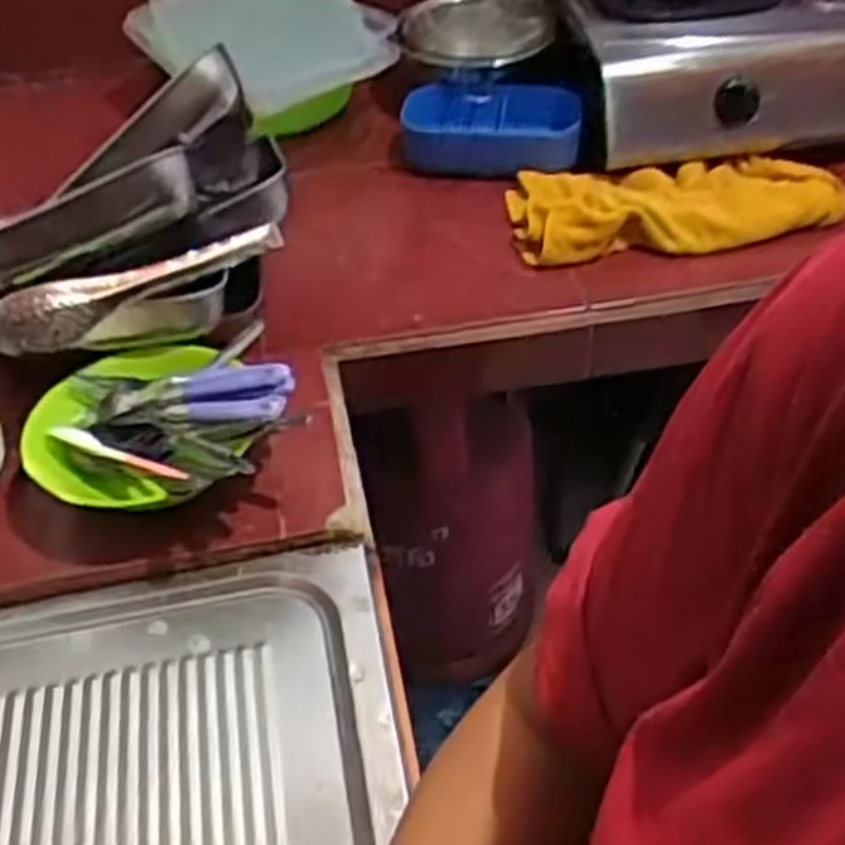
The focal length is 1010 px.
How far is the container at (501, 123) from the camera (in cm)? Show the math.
Endpoints: (399, 128), (581, 132)
True size ~ 19.0 cm
Size in pixels = sqrt((581 - 399)**2 + (132 - 128)**2) = 182 px
Depth = focal length * true size / size in pixels = 1010 * 19.0 / 182 = 105.4 cm
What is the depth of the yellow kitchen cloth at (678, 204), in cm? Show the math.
Endpoints: (509, 222), (844, 197)
True size ~ 33.7 cm
Size in pixels = sqrt((844 - 509)**2 + (222 - 197)**2) = 336 px
Depth = focal length * true size / size in pixels = 1010 * 33.7 / 336 = 101.3 cm
